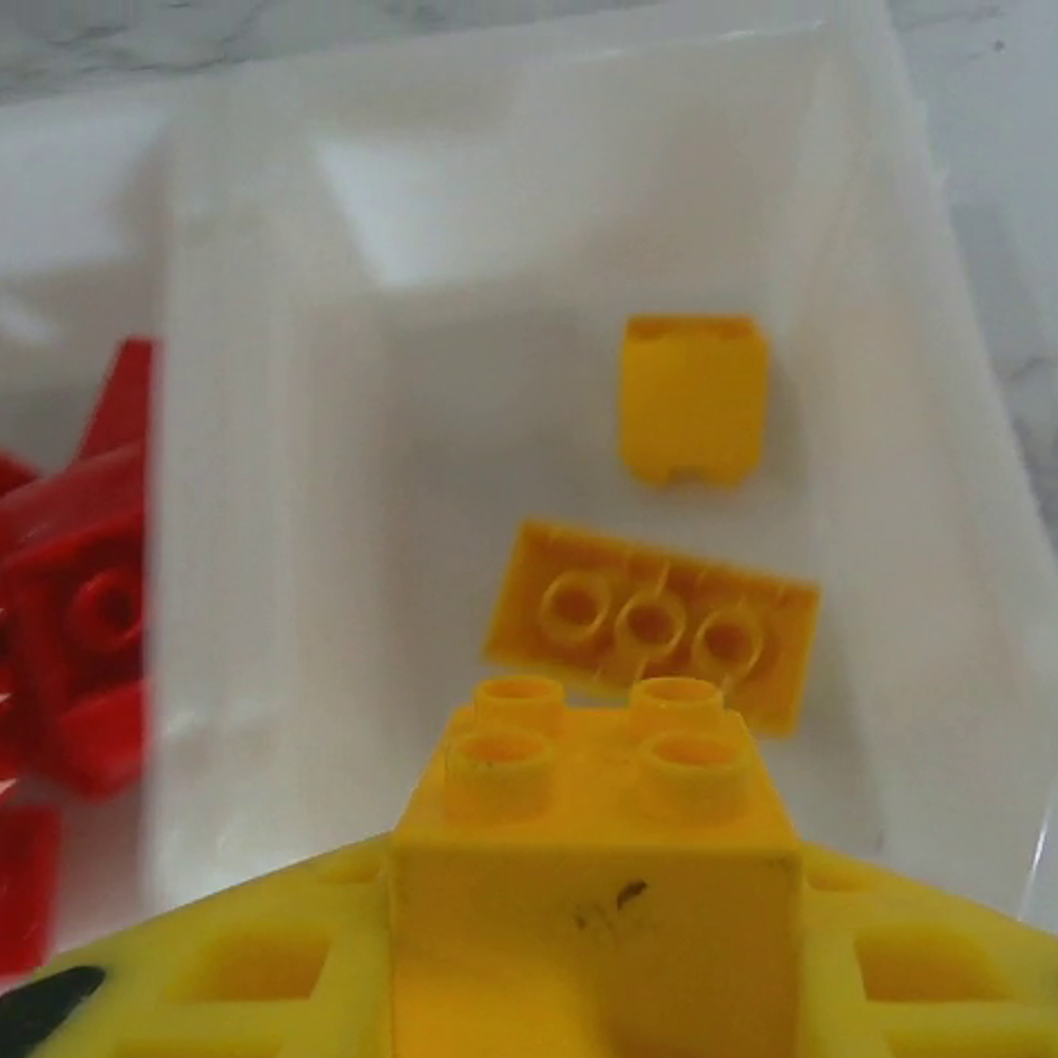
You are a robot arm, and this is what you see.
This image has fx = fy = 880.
I need the width of the yellow lego at (694, 370).
1. 5 centimeters 2. 3 centimeters
2
